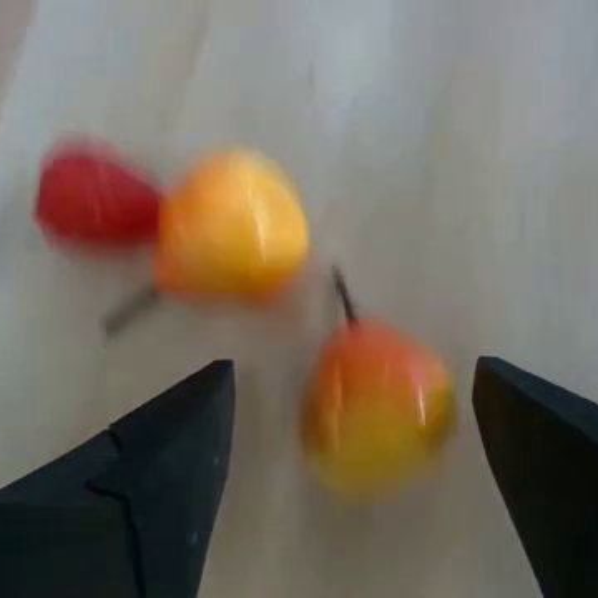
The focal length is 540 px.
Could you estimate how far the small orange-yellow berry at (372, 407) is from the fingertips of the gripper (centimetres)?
1.6 cm
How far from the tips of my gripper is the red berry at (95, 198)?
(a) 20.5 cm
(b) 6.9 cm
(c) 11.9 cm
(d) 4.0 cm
b
